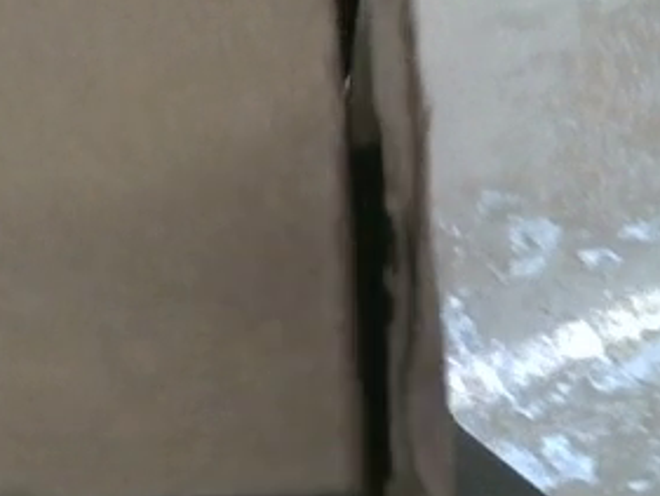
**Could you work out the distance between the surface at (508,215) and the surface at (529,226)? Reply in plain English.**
About 0.6 centimeters, straight-line.

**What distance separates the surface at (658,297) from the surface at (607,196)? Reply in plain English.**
Somewhere around 2.8 centimeters.

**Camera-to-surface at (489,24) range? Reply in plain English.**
24.0 centimeters or so.

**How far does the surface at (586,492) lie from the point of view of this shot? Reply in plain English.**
That's 20.6 centimeters.

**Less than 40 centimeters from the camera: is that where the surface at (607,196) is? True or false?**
True.

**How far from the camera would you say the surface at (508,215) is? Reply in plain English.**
About 22.6 centimeters from the camera.

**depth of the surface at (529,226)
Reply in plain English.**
It's roughly 22.4 centimeters from the lens.

